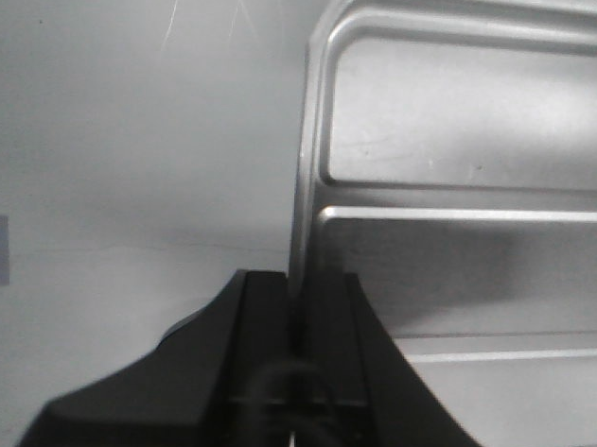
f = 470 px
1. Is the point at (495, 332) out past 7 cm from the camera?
Yes.
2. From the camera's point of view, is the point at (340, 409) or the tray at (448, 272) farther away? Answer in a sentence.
From the camera's viewpoint, the farther of the tray at (448, 272) and the point at (340, 409) is the tray at (448, 272).
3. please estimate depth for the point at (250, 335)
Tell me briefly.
The depth of the point at (250, 335) is 8.9 cm.
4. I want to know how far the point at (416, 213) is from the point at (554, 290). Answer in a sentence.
From the point at (416, 213) to the point at (554, 290) it is 5.1 cm.
